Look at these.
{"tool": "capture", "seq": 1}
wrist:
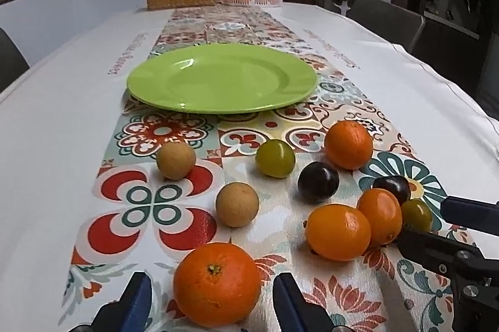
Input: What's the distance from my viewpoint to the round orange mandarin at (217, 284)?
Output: 4.6 inches
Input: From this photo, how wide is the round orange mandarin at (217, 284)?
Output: 1.6 inches
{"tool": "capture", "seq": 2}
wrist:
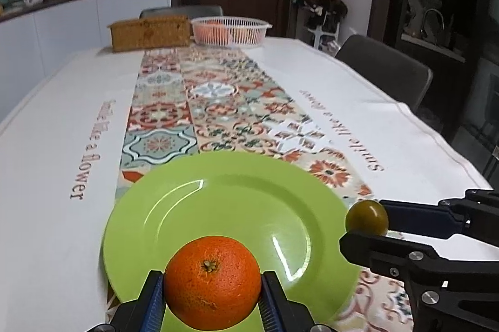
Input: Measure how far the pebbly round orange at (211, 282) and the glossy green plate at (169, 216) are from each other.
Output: 6.7 inches
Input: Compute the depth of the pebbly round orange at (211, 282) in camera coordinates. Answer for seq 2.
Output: 3.9 inches
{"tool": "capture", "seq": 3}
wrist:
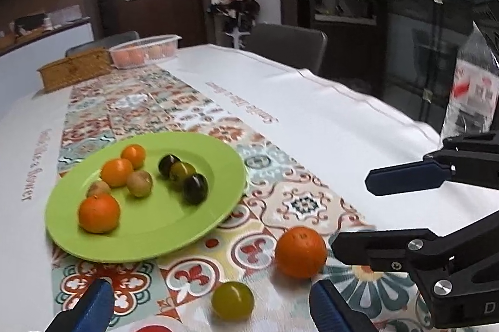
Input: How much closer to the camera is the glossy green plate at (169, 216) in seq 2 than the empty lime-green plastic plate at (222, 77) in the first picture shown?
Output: 2.2 inches
